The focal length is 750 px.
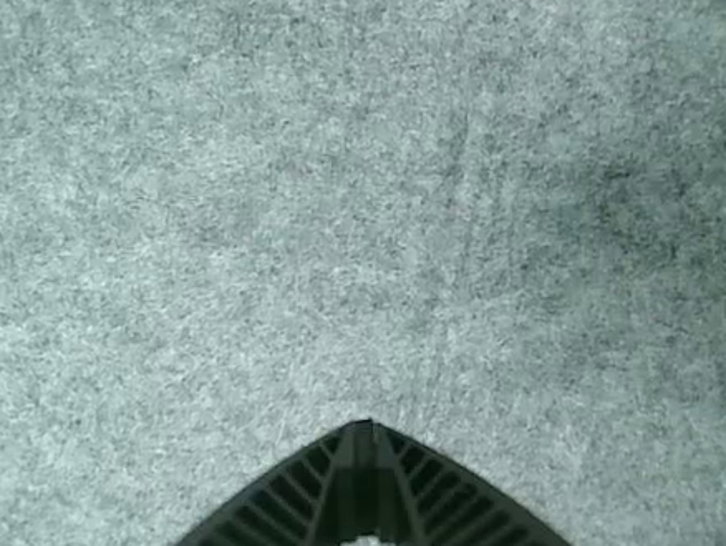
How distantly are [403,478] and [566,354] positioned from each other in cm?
10.3

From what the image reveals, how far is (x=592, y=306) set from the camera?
199mm

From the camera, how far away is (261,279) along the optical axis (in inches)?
8.45

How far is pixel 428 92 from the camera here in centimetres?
20.3

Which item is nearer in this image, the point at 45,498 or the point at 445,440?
the point at 445,440

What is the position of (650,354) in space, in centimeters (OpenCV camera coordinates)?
(7.8, 2.2, 19.8)

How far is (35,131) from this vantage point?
0.223 metres

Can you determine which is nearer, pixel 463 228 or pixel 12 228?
pixel 463 228

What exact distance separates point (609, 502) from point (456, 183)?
98 millimetres

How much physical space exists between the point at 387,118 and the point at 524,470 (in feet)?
0.342

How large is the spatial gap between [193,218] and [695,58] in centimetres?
14.2

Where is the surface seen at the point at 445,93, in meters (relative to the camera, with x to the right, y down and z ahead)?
(0.022, -0.048, 0.202)

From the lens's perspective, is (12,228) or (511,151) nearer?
(511,151)

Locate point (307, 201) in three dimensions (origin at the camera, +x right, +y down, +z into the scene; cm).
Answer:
(-1.5, -2.0, 21.1)

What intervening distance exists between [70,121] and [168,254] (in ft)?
0.150

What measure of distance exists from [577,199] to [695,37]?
0.050m

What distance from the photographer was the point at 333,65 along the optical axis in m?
0.207

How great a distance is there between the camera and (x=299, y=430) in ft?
0.708

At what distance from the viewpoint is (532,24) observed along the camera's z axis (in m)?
0.197

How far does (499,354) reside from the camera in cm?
20.4

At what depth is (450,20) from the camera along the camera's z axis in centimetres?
20.1
